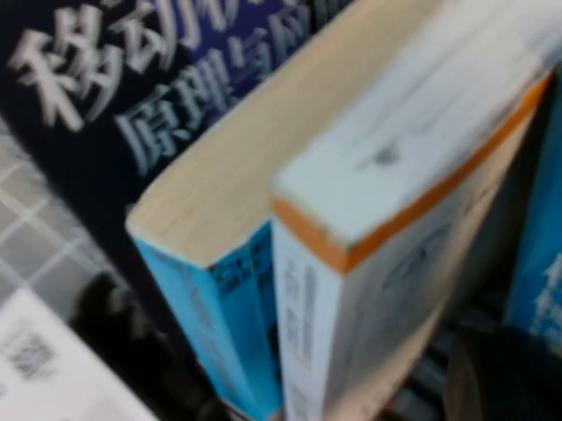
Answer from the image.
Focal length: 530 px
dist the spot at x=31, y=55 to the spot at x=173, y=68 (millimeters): 49
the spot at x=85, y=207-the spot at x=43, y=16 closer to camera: spot at x=43, y=16
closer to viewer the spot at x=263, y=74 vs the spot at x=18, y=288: spot at x=263, y=74
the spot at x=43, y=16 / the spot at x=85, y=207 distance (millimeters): 61
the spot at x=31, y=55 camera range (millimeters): 146
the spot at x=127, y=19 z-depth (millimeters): 163
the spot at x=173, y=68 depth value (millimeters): 183
